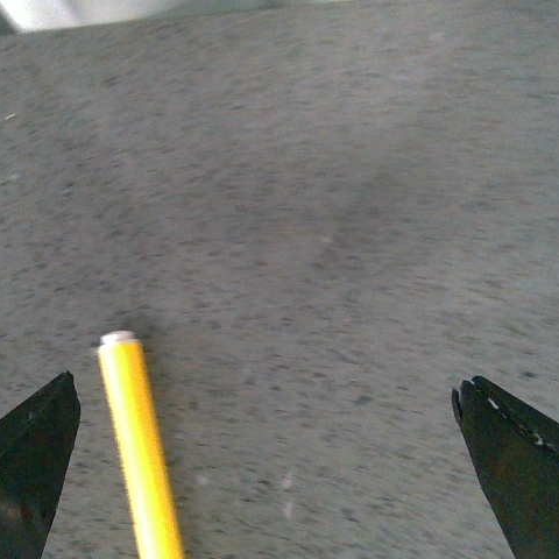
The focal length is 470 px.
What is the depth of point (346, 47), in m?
0.221
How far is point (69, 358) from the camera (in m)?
0.202
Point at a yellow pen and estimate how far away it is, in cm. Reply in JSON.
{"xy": [121, 352], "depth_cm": 18.8}
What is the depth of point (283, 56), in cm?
22.3
